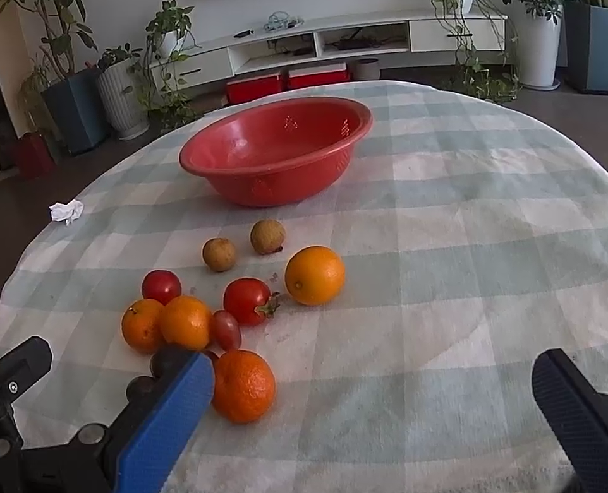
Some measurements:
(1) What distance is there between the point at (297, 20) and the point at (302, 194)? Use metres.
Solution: 2.1 meters
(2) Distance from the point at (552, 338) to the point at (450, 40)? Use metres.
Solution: 2.0 meters
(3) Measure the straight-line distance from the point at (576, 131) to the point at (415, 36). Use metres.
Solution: 0.9 meters
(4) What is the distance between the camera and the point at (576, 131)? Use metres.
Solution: 1.3 meters
